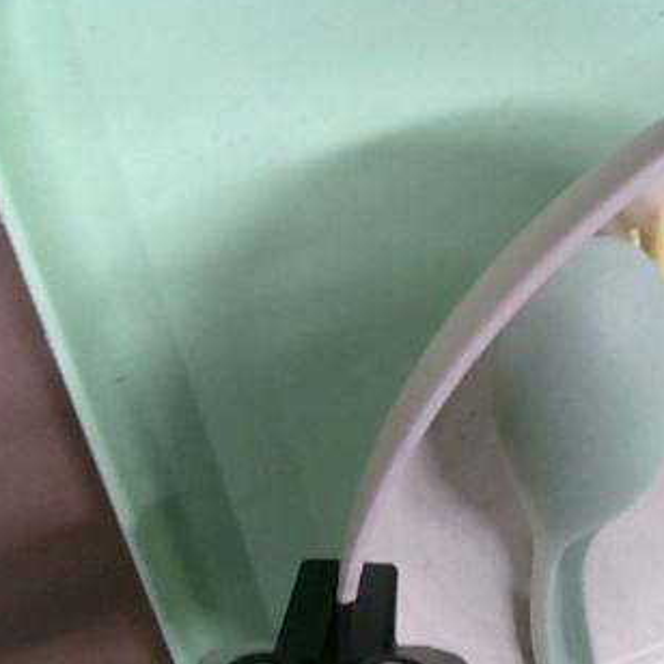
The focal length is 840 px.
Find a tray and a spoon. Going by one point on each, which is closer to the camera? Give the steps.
Tray: at (279, 65), depth ≈ 18.0 cm
Spoon: at (587, 361), depth ≈ 14.6 cm
Depths: 14.6 < 18.0
Closer: spoon
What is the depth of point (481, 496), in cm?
17.2
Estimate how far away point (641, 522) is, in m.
0.19
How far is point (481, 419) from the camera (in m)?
0.16
